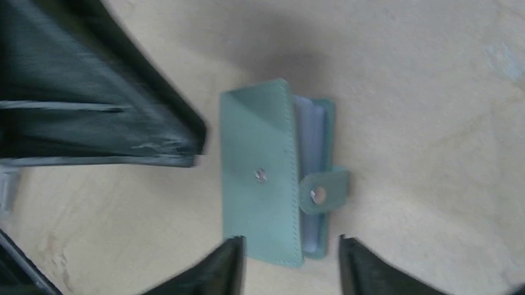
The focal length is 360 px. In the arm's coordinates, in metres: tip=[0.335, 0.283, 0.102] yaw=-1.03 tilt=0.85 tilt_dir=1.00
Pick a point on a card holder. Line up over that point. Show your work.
Card holder: at (269, 194)
Where the gripper would land: (355, 222)
Error right in the image ≈ -0.044 m
Error up in the image ≈ 0.018 m
Image right, in the arm's axes = (cos(yaw), sin(yaw)) = (cos(-1.03), sin(-1.03)) = (0.515, -0.857)
Image up, in the arm's axes = (-sin(yaw), cos(yaw)) = (0.857, 0.515)
Move = error right × image right + error up × image up = -0.044 × (0.515, -0.857) + 0.018 × (0.857, 0.515) = (-0.007, 0.047) m
Goal = tip + move = (0.335, 0.283) + (-0.007, 0.047) = (0.328, 0.330) m
Distance to move = √((-0.007)² + 0.047²) = 0.048 m
Lined up to begin with (within 0.02 m)? 0.048 ≥ 0.02, so no
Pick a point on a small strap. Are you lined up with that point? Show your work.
Small strap: at (325, 186)
Where the gripper would land: (355, 222)
Error right in the image ≈ -0.009 m
Error up in the image ≈ 0.024 m
Image right, in the arm's axes = (cos(yaw), sin(yaw)) = (cos(-1.03), sin(-1.03)) = (0.515, -0.857)
Image up, in the arm's axes = (-sin(yaw), cos(yaw)) = (0.857, 0.515)
Move = error right × image right + error up × image up = -0.009 × (0.515, -0.857) + 0.024 × (0.857, 0.515) = (0.016, 0.020) m
Goal = tip + move = (0.335, 0.283) + (0.016, 0.020) = (0.351, 0.303) m
Distance to move = √(0.016² + 0.020²) = 0.026 m
Lined up (within 0.02 m)? 0.026 ≥ 0.02, so no
